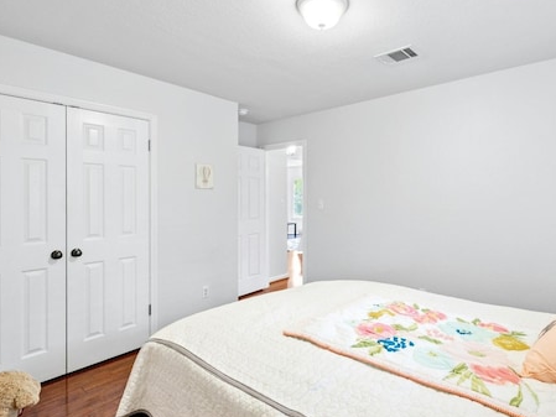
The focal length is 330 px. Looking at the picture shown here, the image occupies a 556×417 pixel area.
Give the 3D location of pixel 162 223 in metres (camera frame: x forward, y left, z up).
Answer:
(3.22, 1.06, -0.14)

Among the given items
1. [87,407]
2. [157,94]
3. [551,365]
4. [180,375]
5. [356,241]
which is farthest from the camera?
[356,241]

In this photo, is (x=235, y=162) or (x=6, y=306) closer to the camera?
(x=6, y=306)

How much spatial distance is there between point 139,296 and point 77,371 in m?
0.67

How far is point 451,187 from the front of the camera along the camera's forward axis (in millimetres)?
2960

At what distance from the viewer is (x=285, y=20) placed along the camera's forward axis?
6.46 ft

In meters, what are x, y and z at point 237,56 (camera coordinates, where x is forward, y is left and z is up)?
(2.54, 0.30, 1.18)

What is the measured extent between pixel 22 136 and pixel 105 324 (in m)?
1.56

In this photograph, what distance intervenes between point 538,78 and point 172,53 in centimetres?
290

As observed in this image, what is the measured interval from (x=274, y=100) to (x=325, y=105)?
0.60m

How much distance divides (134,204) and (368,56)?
91.6 inches

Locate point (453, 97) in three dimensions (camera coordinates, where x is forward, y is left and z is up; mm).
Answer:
(2908, -1663, 1052)

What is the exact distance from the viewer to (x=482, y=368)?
1.13 metres

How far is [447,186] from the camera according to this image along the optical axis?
2982mm

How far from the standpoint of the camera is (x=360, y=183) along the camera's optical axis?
3645 millimetres

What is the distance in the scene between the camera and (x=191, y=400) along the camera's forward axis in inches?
52.2

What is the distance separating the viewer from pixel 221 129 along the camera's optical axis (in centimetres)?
368

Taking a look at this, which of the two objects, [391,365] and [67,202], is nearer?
[391,365]

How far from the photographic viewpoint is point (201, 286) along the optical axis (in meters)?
3.54

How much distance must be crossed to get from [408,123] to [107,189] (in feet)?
9.38

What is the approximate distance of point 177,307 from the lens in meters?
3.36

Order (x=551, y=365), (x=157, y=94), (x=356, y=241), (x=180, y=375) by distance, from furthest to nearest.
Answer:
(x=356, y=241) → (x=157, y=94) → (x=180, y=375) → (x=551, y=365)

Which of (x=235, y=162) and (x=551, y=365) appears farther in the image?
(x=235, y=162)
